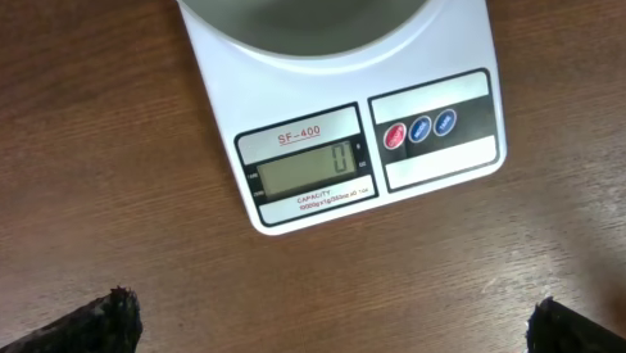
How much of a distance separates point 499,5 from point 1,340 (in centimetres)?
35.6

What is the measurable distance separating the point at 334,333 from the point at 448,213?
106mm

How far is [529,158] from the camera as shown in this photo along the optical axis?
0.824ft

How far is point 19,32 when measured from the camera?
0.755ft

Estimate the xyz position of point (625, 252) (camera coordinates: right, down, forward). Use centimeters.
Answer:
(21.2, 5.1, 26.6)

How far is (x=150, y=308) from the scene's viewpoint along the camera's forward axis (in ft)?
0.86

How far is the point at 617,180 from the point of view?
25.6cm

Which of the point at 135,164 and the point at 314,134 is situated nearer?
the point at 314,134

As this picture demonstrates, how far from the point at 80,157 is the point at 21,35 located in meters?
0.07

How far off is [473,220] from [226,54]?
0.18 meters

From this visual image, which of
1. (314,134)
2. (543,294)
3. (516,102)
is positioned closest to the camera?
(314,134)

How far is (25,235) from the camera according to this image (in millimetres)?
250

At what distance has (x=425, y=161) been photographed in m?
0.23

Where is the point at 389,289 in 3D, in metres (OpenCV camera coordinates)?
(0.049, 0.072, 0.265)

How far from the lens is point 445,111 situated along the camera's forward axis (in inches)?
8.81

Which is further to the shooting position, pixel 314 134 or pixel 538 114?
pixel 538 114

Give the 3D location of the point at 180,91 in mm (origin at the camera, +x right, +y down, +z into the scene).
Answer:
(-74, -47, 238)

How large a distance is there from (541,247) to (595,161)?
0.07 meters

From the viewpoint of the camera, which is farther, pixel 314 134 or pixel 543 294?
pixel 543 294

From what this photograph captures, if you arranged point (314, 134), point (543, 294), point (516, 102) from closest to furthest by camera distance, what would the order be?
point (314, 134) → point (516, 102) → point (543, 294)

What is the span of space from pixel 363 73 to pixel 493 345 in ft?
0.67

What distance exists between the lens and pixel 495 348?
0.905ft

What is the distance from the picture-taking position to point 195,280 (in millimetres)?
259
